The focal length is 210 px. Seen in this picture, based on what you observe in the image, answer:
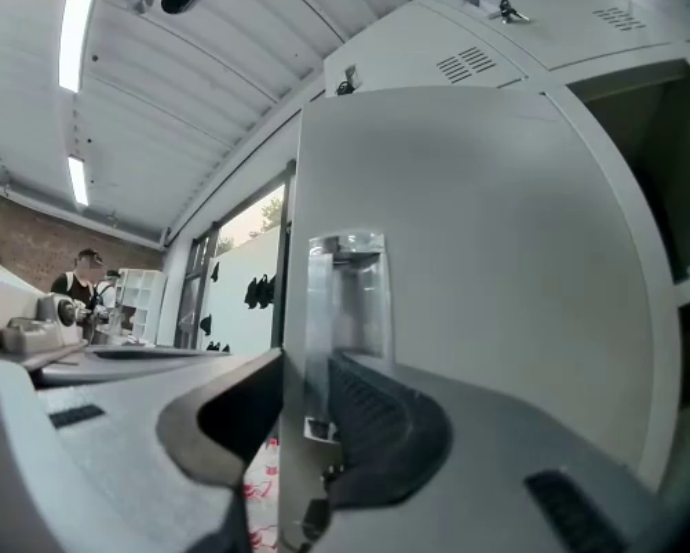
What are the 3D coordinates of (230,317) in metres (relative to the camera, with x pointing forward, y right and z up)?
(1.774, -1.060, -0.415)

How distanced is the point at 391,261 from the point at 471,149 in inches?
3.82

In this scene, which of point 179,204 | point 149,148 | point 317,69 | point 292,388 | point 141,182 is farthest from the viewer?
point 179,204

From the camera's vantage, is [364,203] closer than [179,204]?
Yes

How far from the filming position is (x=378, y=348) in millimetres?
110

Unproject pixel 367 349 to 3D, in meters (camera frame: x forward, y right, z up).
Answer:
(0.110, 0.012, -0.039)

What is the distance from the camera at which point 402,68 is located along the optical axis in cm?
23.5

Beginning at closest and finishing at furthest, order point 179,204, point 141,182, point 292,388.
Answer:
point 292,388 → point 141,182 → point 179,204

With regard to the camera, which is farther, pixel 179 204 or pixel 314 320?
pixel 179 204

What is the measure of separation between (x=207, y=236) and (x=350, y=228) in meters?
3.348

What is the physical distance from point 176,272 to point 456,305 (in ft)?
12.536

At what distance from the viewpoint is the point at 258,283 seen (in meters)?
1.607

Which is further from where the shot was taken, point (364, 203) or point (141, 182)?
point (141, 182)

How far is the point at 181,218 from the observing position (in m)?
2.633

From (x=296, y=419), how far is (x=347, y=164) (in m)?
0.158

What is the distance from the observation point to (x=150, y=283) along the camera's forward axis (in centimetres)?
253.4

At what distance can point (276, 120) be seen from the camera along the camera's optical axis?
130.9 cm

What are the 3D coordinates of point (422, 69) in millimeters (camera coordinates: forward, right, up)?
(214, 126, 290)

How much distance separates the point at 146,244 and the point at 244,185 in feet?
9.037

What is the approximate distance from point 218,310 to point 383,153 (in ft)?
7.680

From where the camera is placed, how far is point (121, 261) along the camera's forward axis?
2407 millimetres

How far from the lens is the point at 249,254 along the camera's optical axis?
1.792 metres

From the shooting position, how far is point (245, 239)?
196.5 centimetres
